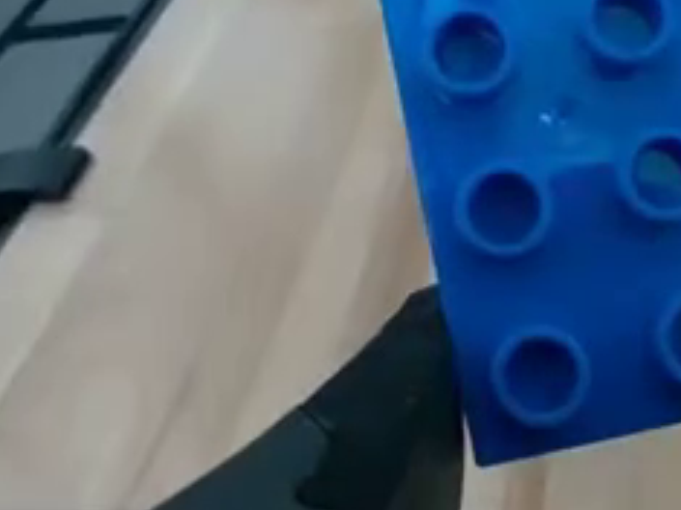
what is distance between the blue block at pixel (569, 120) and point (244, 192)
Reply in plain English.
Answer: Taking depth into account, the blue block at pixel (569, 120) and point (244, 192) are 10.2 in apart.
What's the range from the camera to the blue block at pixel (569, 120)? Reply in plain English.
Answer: The camera sees the blue block at pixel (569, 120) at a depth of 3.7 in.
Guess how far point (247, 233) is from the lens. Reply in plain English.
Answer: The camera sees point (247, 233) at a depth of 13.1 in.
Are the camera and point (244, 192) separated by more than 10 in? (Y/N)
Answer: Y
